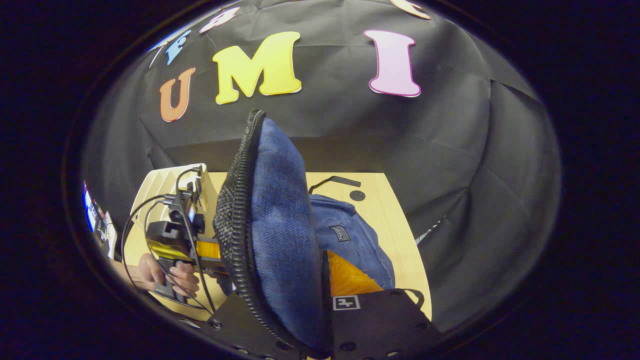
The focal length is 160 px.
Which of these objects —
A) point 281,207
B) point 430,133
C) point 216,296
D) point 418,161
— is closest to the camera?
point 281,207

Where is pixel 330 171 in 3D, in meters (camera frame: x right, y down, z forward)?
(0.057, -0.114, 0.681)

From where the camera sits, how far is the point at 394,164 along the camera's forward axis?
1.996ft

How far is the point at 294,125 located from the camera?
0.54 meters

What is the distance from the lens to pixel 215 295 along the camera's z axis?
28.5 centimetres

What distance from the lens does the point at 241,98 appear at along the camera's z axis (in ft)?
1.54

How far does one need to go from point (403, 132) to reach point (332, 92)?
0.30 meters

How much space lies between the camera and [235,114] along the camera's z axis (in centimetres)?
51.6

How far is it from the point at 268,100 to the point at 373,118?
37.3 centimetres

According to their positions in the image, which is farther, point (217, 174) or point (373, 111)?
point (217, 174)

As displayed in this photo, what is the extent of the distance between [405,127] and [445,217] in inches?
23.04

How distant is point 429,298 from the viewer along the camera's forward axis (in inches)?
9.95

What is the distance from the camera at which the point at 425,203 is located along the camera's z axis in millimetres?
689

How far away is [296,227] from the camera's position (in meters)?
0.07

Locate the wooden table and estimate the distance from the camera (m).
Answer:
[394,235], 0.428 m

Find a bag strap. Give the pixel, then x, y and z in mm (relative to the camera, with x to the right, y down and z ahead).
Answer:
(347, 181), at (119, -62, 633)

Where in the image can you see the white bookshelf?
[160, 183]

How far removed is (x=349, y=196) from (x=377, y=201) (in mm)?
101

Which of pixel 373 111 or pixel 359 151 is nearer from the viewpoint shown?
pixel 373 111

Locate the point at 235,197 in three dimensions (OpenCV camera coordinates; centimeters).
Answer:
(-3.3, 0.1, 6.0)
